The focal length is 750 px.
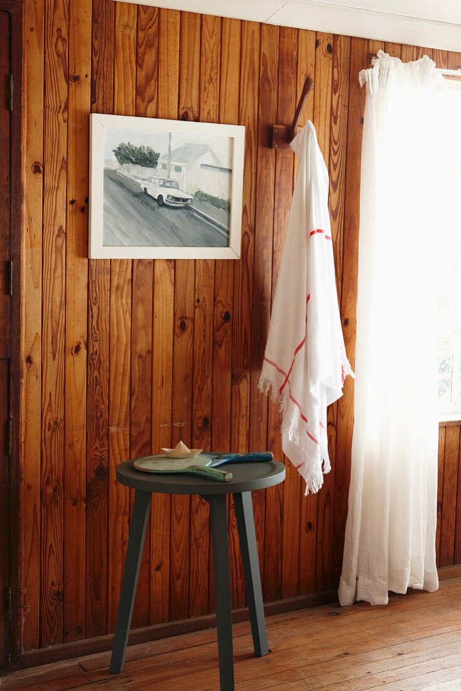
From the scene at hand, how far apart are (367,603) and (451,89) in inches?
81.5

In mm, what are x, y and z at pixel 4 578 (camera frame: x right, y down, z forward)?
(-719, 739, 2377)

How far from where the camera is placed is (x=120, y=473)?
221cm

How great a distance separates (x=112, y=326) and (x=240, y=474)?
670mm

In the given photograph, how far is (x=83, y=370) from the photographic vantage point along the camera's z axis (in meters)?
2.46

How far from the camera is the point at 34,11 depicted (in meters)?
2.29

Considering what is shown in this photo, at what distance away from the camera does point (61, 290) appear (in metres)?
2.40

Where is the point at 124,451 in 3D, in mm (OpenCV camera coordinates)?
(-359, 359, 2539)

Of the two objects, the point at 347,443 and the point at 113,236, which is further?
the point at 347,443

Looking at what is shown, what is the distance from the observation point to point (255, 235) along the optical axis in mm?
2691

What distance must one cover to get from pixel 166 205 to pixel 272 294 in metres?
0.52

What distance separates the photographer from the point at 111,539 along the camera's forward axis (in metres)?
2.54

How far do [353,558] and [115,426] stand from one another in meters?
1.06

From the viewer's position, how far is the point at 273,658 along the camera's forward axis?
2467 millimetres

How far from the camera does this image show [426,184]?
9.31 ft

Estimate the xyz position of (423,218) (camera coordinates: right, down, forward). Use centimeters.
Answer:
(73, -48, 284)

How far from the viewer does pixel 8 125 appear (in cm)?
228

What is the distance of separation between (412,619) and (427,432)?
27.5 inches

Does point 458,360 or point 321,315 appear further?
point 458,360

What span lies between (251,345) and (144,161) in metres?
0.75
